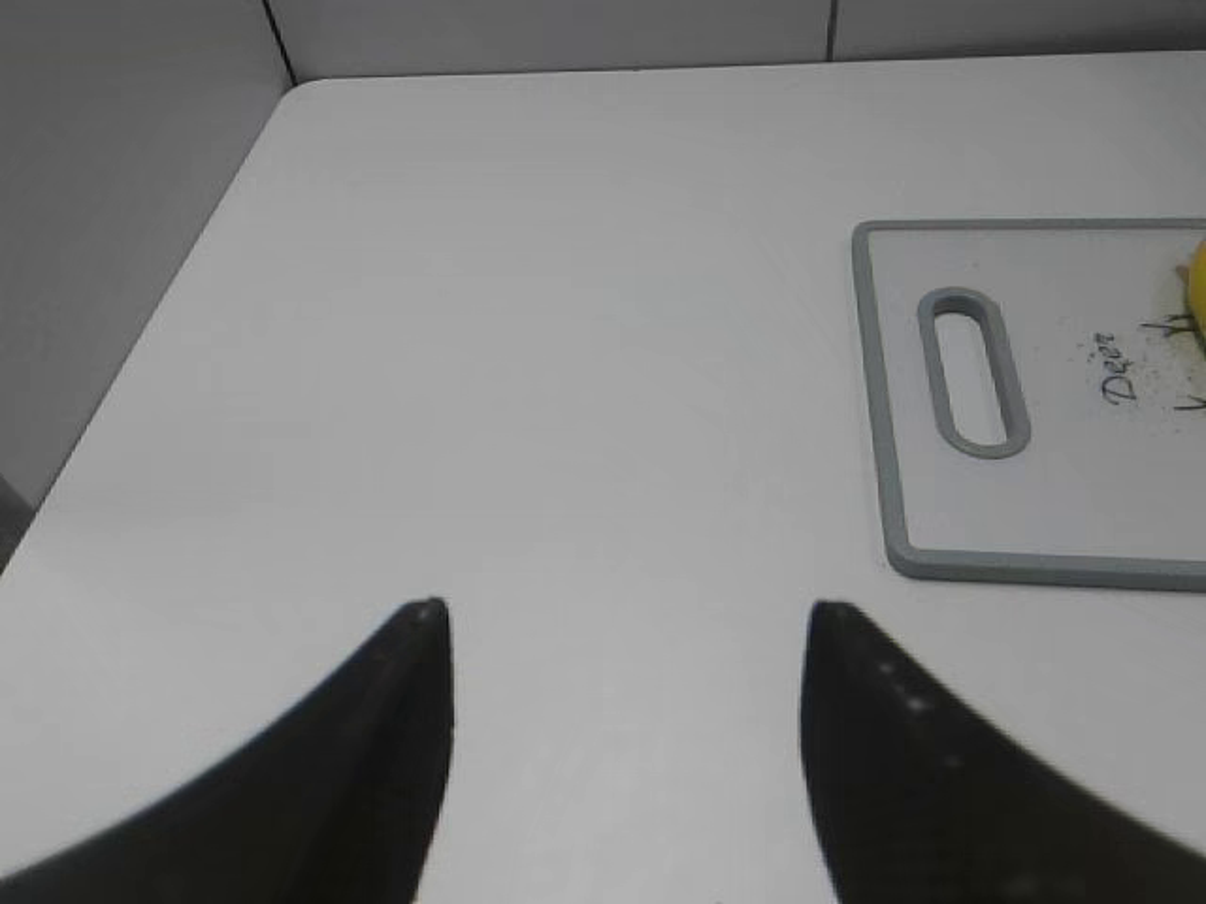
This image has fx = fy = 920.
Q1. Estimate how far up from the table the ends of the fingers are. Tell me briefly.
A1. I'd estimate 22.7cm.

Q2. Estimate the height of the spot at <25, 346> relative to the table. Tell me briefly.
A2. It's 5.7cm up.

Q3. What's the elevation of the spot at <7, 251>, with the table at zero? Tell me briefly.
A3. Its height is 9.4cm.

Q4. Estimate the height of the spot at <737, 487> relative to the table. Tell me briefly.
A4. It's 0.0cm up.

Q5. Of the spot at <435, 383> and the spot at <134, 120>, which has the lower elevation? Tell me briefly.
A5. The spot at <435, 383> is lower.

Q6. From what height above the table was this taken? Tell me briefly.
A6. The camera is at 33.9cm.

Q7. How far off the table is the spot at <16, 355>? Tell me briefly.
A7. Its height is 5.8cm.

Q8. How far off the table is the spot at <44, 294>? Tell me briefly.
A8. Its height is 6.5cm.

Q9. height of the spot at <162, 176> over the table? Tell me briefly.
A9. Its height is 4.7cm.

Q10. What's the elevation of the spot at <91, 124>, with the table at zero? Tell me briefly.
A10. It's 10.0cm up.

